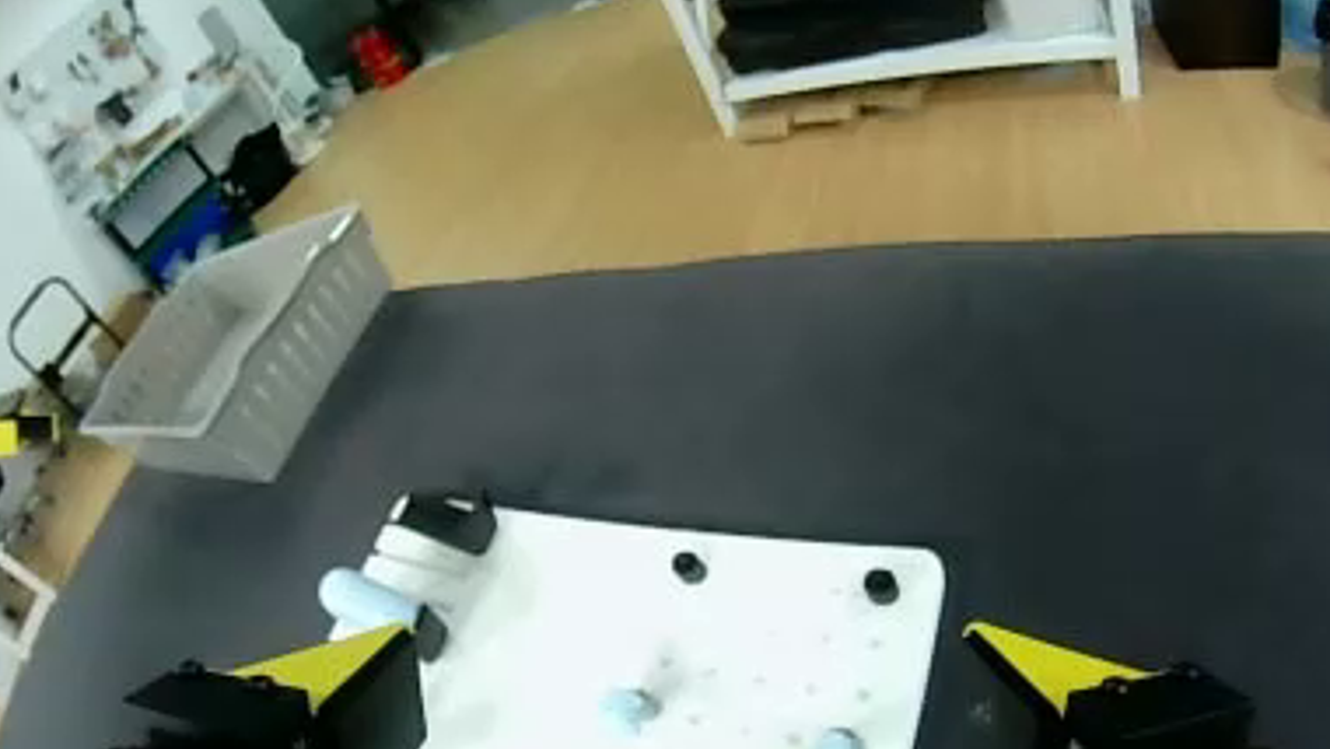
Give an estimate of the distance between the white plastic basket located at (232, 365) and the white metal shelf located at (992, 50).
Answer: 1.732 m.
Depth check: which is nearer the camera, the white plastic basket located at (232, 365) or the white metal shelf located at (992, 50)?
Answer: The white plastic basket.
